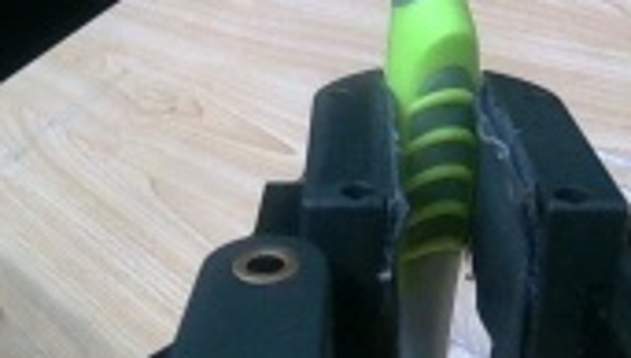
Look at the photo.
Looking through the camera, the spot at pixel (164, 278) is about 36.7 cm away.
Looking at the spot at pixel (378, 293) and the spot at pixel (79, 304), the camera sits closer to the spot at pixel (378, 293).
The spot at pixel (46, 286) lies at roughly 38.4 cm from the camera.
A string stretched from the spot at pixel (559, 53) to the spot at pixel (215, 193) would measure 18.8 cm.
